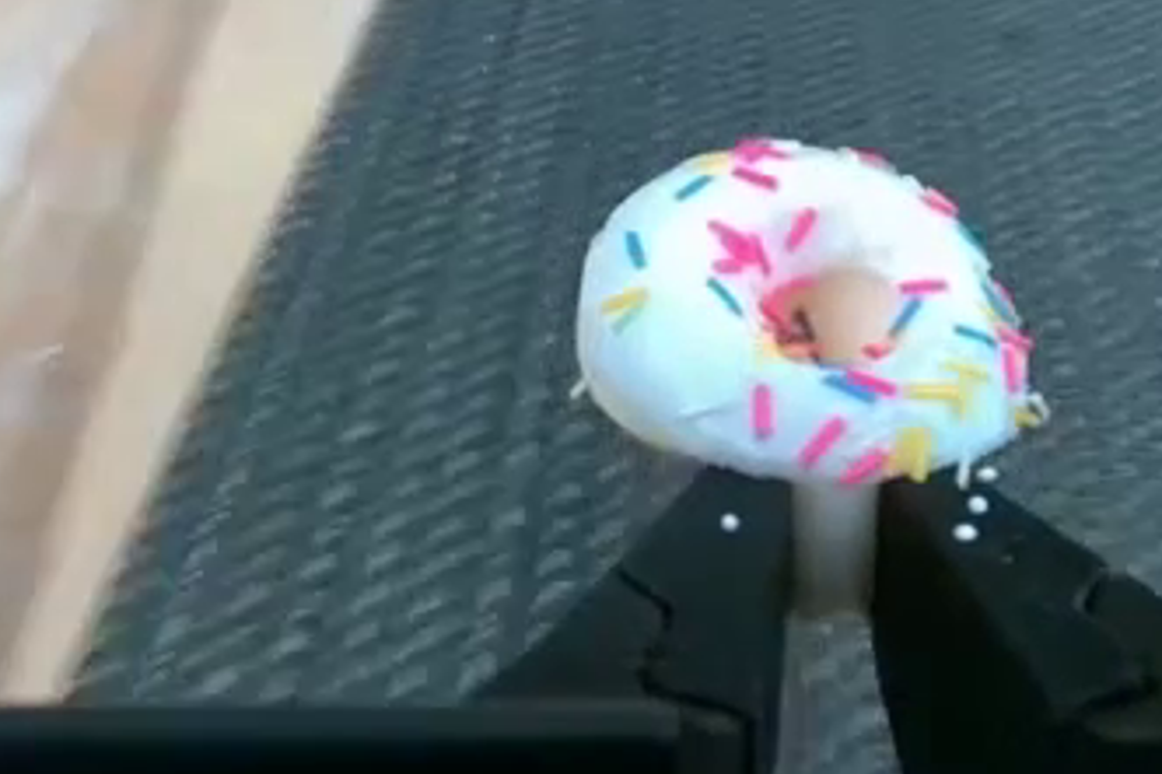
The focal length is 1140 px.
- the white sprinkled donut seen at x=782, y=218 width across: 4.2 centimeters.
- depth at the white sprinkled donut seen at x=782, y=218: 10.8 centimeters.
